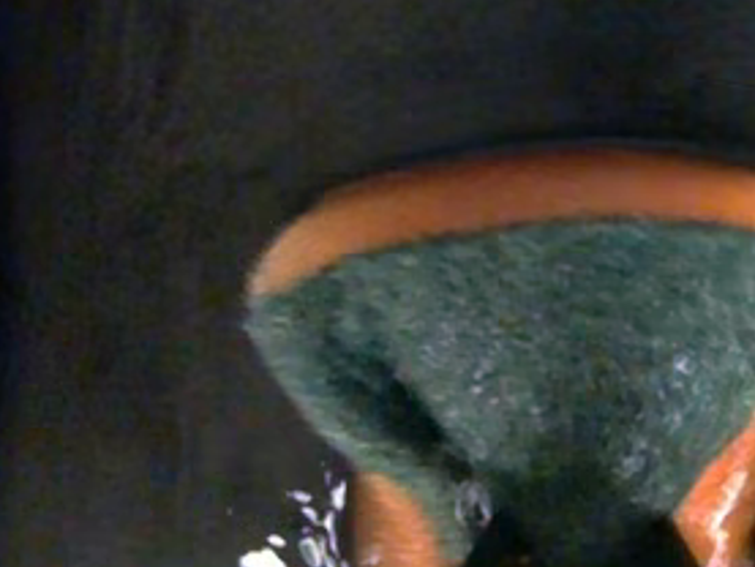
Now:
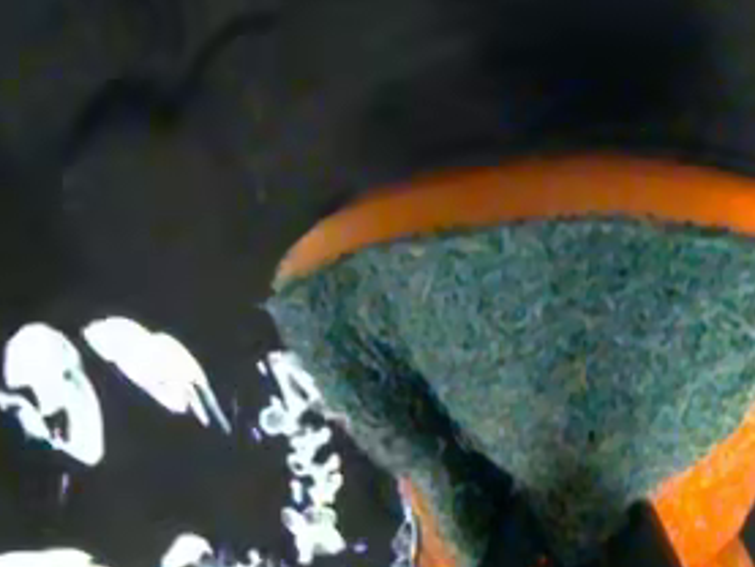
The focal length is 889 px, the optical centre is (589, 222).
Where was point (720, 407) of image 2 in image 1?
moved
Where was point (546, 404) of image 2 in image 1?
moved
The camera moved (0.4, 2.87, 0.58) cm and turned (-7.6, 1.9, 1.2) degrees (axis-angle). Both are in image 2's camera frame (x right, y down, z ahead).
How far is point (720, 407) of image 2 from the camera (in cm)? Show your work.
Match in image 1: it moved, so can't triangulate
Estimated depth ~ 8.7 cm
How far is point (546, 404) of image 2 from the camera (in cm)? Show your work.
Match in image 1: it moved, so can't triangulate
Estimated depth ~ 8.5 cm
